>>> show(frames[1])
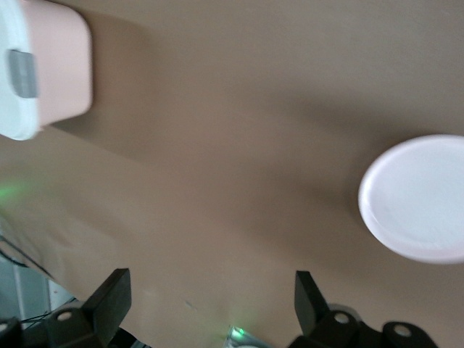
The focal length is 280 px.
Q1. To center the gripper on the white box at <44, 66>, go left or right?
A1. left

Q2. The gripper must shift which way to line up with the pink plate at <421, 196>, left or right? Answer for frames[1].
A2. right

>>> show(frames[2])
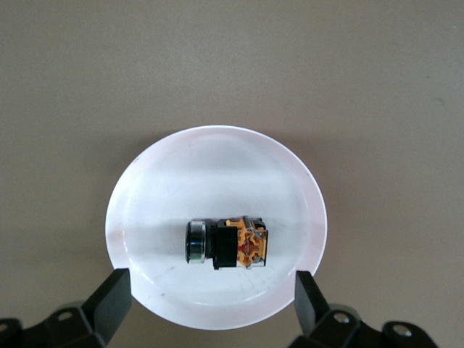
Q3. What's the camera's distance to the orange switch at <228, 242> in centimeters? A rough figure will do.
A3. 22

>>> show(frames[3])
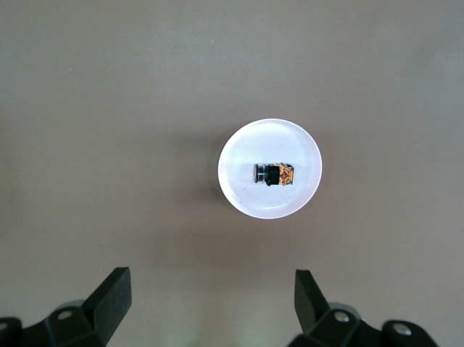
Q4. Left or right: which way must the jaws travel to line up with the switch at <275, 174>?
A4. right

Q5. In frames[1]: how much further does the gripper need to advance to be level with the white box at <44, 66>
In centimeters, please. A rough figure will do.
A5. 29

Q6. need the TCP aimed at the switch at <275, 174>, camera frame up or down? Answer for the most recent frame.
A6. up

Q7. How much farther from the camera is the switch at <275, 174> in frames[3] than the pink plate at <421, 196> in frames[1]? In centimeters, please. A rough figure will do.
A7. 9

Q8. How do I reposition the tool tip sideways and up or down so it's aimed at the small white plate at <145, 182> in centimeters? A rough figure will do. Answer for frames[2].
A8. left: 6, up: 4

